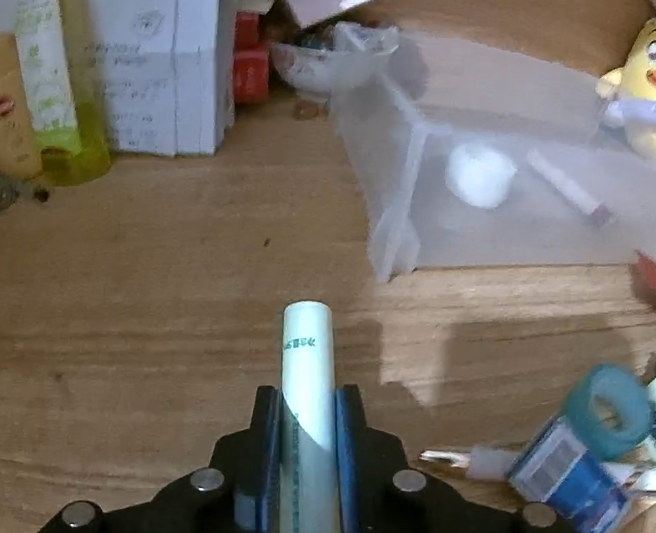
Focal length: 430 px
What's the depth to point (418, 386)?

0.154 meters.

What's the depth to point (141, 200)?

0.223 meters.

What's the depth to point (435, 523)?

0.061 meters.

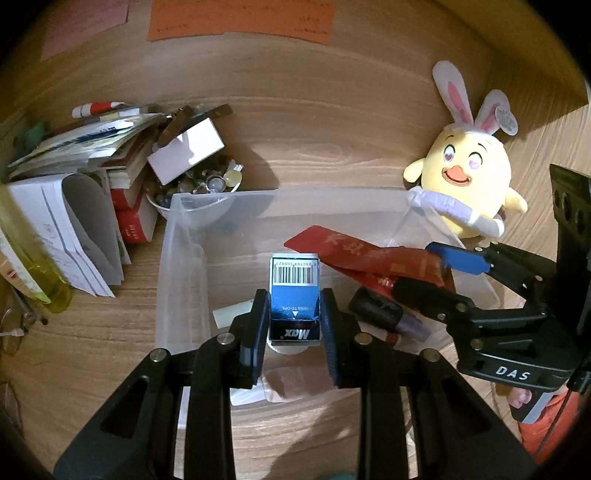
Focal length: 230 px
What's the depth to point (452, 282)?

0.135 meters.

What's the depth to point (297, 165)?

0.311 meters.

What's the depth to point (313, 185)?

0.341 meters.

